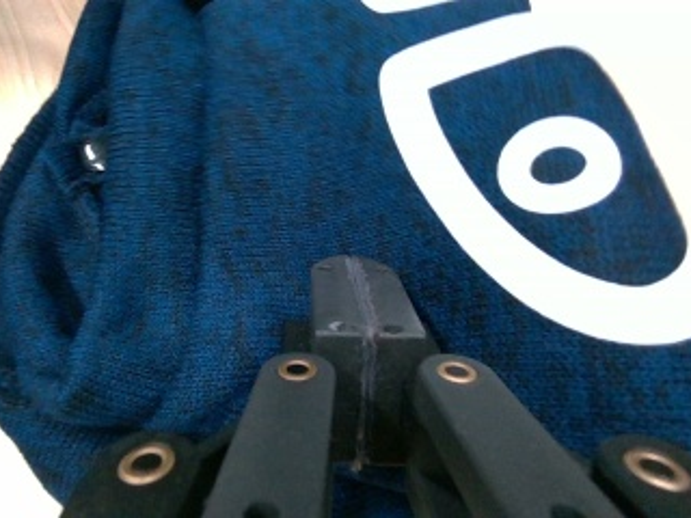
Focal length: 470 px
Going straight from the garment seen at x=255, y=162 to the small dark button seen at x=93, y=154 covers 1.9 in.
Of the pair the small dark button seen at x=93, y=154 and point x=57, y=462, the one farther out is the small dark button seen at x=93, y=154.
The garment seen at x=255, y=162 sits 4.8 in from the camera.
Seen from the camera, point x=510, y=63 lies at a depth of 5.8 in.
